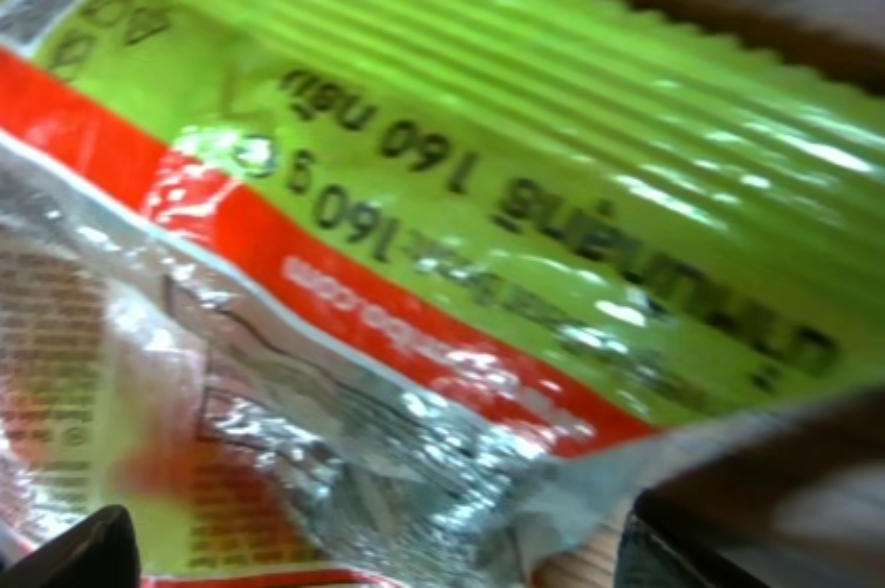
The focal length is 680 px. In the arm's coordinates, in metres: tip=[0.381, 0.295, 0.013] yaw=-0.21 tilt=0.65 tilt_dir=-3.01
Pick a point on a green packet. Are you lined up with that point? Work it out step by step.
Green packet: pixel (355, 226)
Going straight down, the gripper lands at: (461, 440)
Error right in the picture ≈ -0.008 m
Error up in the picture ≈ 0.045 m
Picture right, in the arm's axes = (cos(yaw), sin(yaw)) = (cos(-0.21), sin(-0.21)) = (0.978, -0.208)
Picture up, in the arm's axes = (-sin(yaw), cos(yaw)) = (0.208, 0.978)
Move = error right * picture right + error up * picture up = -0.008 * (0.978, -0.208) + 0.045 * (0.208, 0.978) = (0.002, 0.046) m
New position = tip + move = (0.381, 0.295) + (0.002, 0.046) = (0.383, 0.341) m
Length of the move = sqrt(0.002^2 + 0.046^2) = 0.046 m
Lined up (within 0.02 m)? 0.046 >= 0.02, so no
